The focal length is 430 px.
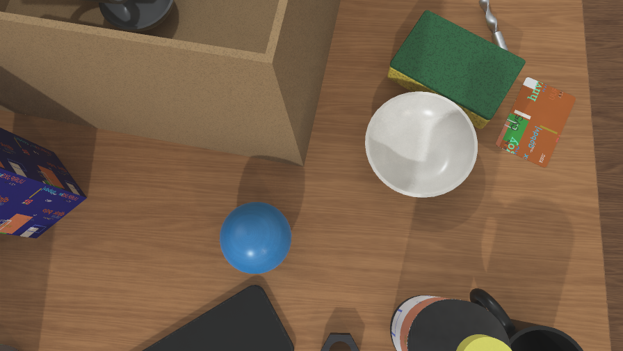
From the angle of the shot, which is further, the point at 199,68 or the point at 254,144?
the point at 254,144

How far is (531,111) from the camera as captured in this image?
1.481 feet

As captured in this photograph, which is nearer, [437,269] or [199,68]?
[199,68]

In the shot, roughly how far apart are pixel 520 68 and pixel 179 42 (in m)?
0.34

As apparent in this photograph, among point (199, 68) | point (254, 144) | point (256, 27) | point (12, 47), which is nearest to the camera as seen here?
point (199, 68)

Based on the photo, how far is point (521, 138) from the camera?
445 millimetres

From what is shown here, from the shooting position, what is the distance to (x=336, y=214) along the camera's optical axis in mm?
439

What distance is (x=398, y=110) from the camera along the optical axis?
0.45 metres

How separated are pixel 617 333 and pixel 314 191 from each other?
109.3 centimetres

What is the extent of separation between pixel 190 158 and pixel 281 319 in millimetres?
192

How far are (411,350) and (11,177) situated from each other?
0.34m

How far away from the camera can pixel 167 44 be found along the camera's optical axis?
0.811 feet

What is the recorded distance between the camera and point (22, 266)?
447mm

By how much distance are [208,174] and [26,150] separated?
0.558 ft

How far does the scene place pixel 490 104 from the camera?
0.42 metres

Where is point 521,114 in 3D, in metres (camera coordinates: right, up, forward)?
(0.219, 0.063, 0.451)

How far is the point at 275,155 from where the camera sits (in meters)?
0.43

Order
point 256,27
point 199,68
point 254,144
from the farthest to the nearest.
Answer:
point 256,27, point 254,144, point 199,68

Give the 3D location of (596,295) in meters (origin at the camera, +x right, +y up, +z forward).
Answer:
(0.267, -0.112, 0.405)

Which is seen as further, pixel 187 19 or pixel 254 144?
pixel 187 19

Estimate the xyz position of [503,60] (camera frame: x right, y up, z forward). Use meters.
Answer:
(0.192, 0.115, 0.433)

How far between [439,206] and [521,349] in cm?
14.7

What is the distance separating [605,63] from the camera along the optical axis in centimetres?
128.4
